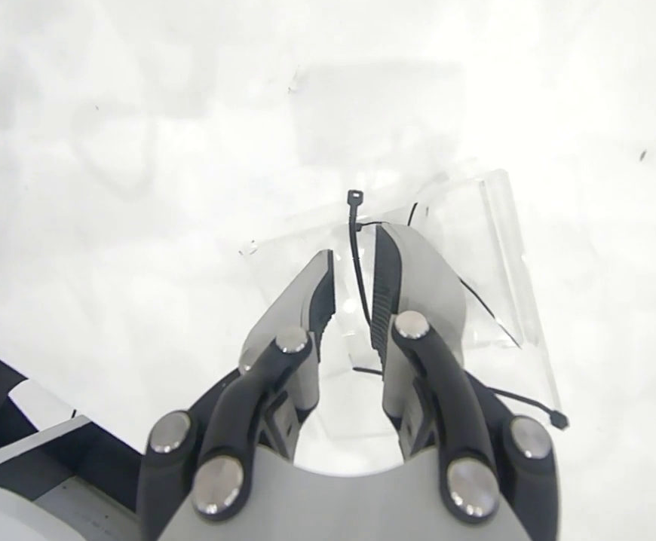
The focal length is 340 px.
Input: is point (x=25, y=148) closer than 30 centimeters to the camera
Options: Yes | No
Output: Yes
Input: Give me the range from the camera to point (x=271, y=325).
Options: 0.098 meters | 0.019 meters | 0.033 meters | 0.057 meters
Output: 0.098 meters
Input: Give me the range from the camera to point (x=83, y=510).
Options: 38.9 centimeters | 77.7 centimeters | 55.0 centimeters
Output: 55.0 centimeters
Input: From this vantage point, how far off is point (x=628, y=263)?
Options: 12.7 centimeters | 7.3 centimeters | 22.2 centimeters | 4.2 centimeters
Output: 12.7 centimeters
